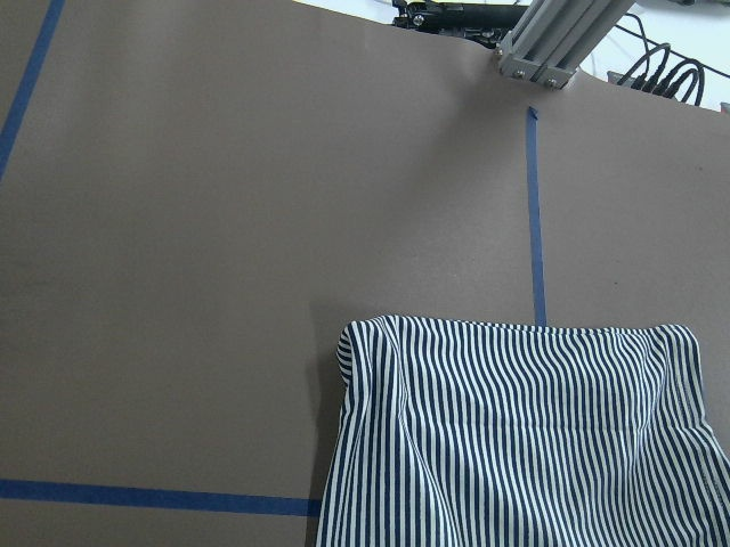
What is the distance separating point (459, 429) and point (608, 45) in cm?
58.7

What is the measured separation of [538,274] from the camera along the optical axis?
16.86 inches

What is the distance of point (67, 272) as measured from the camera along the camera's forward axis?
340mm

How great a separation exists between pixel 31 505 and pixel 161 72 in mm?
306

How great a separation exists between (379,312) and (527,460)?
0.145 meters

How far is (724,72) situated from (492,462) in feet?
2.280

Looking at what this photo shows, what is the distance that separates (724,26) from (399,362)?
2.542 feet

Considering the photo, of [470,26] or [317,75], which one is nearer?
[317,75]

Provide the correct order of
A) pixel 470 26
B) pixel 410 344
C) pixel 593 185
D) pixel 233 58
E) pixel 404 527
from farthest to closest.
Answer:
pixel 470 26
pixel 593 185
pixel 233 58
pixel 410 344
pixel 404 527

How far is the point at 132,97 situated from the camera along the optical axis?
0.392m

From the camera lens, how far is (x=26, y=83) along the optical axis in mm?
375

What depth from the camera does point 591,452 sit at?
0.380m

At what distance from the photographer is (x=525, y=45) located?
1.481 feet

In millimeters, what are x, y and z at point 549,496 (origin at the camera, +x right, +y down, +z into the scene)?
(125, 150, 360)

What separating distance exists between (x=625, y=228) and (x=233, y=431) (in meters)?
0.366

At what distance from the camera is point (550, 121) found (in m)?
0.485

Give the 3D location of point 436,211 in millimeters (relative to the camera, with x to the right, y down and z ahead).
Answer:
(56, -52, 424)

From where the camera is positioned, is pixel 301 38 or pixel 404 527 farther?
pixel 301 38

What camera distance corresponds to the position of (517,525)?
13.60 inches

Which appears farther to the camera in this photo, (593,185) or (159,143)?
(593,185)

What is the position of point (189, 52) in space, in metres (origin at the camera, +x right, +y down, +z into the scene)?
(-0.138, -0.176, 0.417)

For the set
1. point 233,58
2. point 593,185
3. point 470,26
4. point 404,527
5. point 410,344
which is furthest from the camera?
point 470,26

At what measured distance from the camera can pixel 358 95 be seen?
1.454 ft
